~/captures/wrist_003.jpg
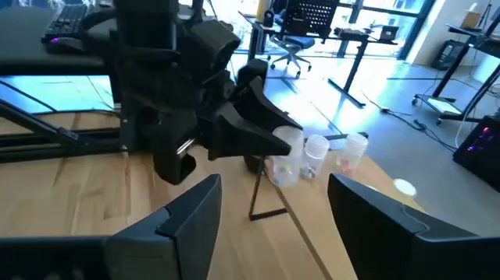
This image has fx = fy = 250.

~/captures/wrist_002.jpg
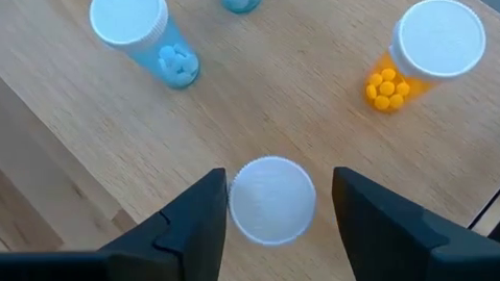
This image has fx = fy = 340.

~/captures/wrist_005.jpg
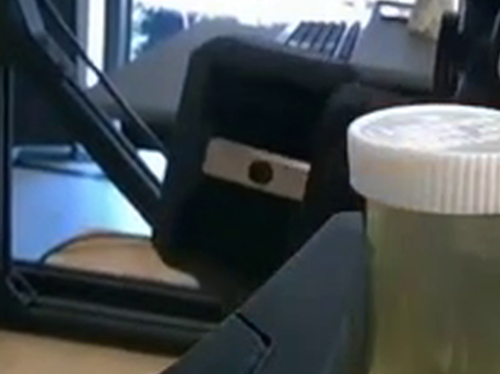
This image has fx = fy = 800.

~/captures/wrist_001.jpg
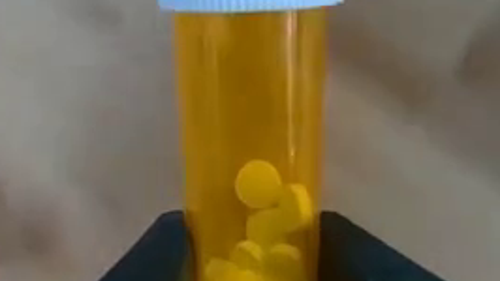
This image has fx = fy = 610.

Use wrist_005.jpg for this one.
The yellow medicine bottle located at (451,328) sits 0.09 m from the camera.
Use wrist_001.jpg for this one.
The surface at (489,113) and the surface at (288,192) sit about 0.04 m from each other.
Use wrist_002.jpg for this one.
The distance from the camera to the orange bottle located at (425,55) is 0.10 m.
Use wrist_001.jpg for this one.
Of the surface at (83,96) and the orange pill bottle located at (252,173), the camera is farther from the surface at (83,96).
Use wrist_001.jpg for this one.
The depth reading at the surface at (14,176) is 0.12 m.
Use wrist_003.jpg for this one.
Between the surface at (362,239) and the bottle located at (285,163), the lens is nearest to the surface at (362,239).
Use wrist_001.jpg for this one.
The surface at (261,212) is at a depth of 0.09 m.
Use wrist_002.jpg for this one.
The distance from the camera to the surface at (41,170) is 0.33 m.
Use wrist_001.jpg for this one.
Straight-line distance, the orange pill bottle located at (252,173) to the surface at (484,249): 0.05 m.
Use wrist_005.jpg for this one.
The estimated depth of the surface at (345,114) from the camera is 0.18 m.
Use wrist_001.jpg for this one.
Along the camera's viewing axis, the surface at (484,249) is 0.11 m out.
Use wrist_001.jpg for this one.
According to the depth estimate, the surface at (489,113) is 0.11 m from the camera.
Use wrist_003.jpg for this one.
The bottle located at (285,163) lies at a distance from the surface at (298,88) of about 2.95 m.
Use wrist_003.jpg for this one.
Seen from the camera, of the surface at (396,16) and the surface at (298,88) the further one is the surface at (396,16).
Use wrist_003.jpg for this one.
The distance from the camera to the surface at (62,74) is 0.75 m.
